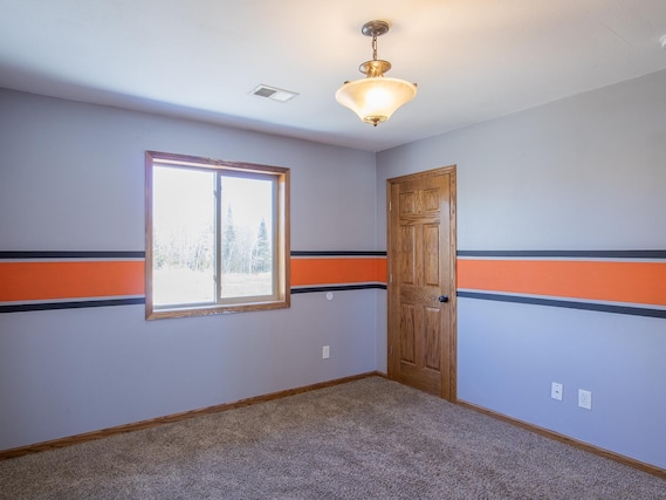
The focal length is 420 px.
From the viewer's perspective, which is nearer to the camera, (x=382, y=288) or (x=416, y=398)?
(x=416, y=398)

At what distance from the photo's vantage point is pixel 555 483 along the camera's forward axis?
2380mm

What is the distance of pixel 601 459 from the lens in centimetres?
262

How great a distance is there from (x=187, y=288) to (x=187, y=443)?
46.7 inches

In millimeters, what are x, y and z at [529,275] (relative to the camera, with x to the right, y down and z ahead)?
(1465, 192, 3104)

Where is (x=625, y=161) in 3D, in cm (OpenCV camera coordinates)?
(183, -56, 259)

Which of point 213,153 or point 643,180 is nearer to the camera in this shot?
point 643,180

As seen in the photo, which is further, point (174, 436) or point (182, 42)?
point (174, 436)

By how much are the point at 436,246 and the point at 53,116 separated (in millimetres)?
3101

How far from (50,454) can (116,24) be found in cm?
265

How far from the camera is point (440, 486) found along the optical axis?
2.37 m

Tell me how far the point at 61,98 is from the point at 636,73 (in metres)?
3.70

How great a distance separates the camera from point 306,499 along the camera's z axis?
2.29 metres

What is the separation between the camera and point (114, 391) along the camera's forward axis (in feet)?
10.2

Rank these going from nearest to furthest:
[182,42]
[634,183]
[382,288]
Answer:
[182,42]
[634,183]
[382,288]

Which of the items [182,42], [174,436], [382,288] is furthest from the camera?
[382,288]

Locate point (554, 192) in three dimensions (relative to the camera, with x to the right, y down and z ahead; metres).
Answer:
(1.58, -0.41, 2.97)

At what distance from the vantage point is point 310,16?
1.91m

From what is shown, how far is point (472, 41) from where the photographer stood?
210 centimetres

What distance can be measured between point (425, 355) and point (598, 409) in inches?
59.7

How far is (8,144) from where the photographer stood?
2.79 meters

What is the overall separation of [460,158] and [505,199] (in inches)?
22.5

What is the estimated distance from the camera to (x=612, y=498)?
7.29ft
